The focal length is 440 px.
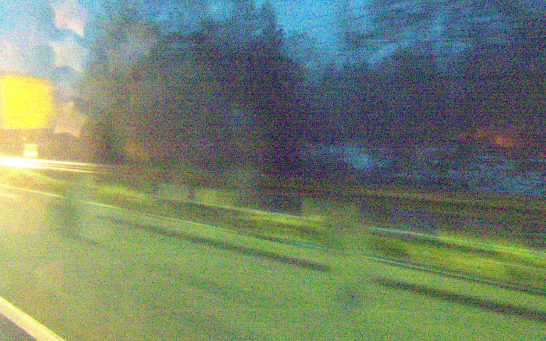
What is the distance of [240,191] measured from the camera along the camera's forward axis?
25.5ft

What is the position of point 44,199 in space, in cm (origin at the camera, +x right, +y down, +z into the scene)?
(-554, 68, 1071)

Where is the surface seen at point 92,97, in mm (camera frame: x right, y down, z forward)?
(-23862, -9467, 57282)

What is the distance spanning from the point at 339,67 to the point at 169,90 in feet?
53.3

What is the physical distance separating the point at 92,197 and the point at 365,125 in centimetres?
2414

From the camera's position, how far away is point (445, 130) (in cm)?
3394

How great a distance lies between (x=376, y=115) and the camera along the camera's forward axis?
37606 millimetres

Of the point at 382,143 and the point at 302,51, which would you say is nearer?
the point at 382,143

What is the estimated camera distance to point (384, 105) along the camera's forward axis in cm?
3327

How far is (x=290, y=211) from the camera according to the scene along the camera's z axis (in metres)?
47.5

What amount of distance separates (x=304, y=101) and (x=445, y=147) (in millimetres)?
38598

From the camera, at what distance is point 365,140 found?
1329 inches

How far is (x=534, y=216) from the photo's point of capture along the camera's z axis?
4.84 meters

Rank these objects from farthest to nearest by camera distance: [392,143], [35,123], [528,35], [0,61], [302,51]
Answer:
[302,51] > [392,143] > [528,35] > [35,123] > [0,61]

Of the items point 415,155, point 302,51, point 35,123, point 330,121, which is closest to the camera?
point 35,123

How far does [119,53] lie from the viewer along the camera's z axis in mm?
50033

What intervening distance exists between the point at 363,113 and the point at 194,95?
13.8 metres

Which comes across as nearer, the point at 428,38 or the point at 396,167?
the point at 428,38

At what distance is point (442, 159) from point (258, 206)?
1689 cm

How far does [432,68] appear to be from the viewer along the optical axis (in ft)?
108

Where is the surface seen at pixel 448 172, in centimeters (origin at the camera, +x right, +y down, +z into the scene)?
(1370, 16, 3422)

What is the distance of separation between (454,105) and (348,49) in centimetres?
1020

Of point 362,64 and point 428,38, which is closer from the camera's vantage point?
point 428,38
